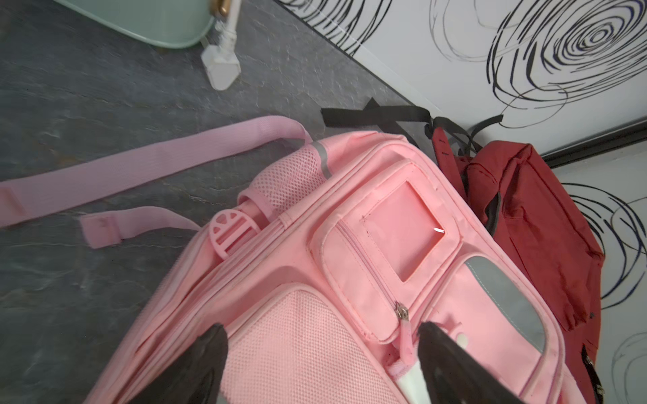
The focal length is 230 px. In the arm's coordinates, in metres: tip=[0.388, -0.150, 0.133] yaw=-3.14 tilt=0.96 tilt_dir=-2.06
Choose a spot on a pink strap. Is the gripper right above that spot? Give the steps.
Pink strap: pixel (111, 226)
Where the gripper would land: (263, 316)
Gap right in the picture: about -0.097 m
Gap up in the picture: about 0.056 m
Picture right, in the arm's axes = (cos(yaw), sin(yaw)) = (cos(-3.14), sin(-3.14)) = (-1.000, -0.002)
Picture up, in the arm's axes = (-sin(yaw), cos(yaw)) = (0.002, -1.000)
Move = gap right * picture right + gap up * picture up = -0.097 * (-1.000, -0.002) + 0.056 * (0.002, -1.000) = (0.097, -0.056) m
Goal = tip + move = (0.388, -0.150) + (0.097, -0.056) = (0.485, -0.206) m
Distance to move = sqrt(0.097^2 + (-0.056)^2) = 0.112 m
Lined up (within 0.02 m)? 0.112 >= 0.02, so no
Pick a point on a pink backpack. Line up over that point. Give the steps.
Pink backpack: pixel (351, 250)
Where the gripper would land: (263, 316)
Gap right in the picture: about 0.073 m
Gap up in the picture: about 0.046 m
Picture right, in the arm's axes = (cos(yaw), sin(yaw)) = (cos(-3.14), sin(-3.14)) = (-1.000, -0.002)
Picture up, in the arm's axes = (-sin(yaw), cos(yaw)) = (0.002, -1.000)
Move = gap right * picture right + gap up * picture up = 0.073 * (-1.000, -0.002) + 0.046 * (0.002, -1.000) = (-0.073, -0.046) m
Goal = tip + move = (0.388, -0.150) + (-0.073, -0.046) = (0.315, -0.196) m
Distance to move = sqrt((-0.073)^2 + (-0.046)^2) = 0.086 m
Already lined up (within 0.02 m)? 0.086 >= 0.02, so no
